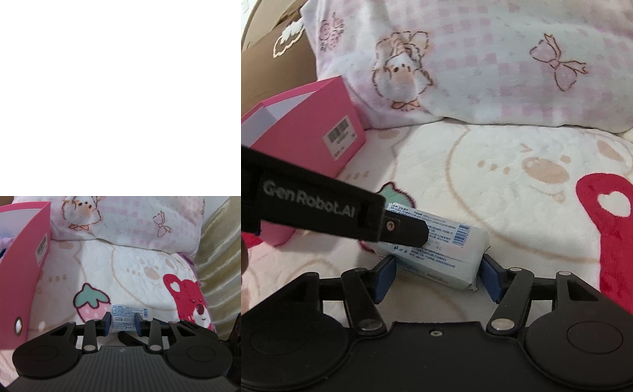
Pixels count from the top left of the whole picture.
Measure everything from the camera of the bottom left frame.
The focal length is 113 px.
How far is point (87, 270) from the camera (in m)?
0.20
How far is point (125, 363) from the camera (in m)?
0.05
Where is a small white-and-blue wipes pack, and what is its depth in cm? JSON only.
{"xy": [123, 318], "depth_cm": 15.4}
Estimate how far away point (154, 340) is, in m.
0.07
